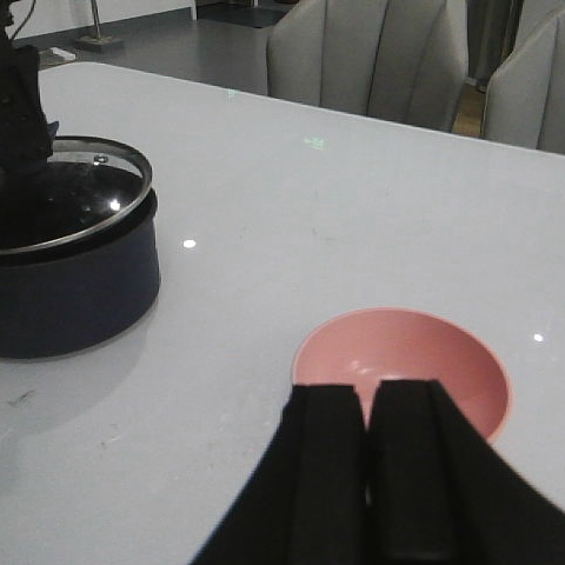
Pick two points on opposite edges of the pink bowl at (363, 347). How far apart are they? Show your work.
True span ≈ 13.2 cm
Edge pixels: (297, 351), (507, 383)
Apparent span = √((507 - 297)² + (383 - 351)²) = 212 px
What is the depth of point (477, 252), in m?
0.598
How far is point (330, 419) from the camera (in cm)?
9.1
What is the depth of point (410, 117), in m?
1.353
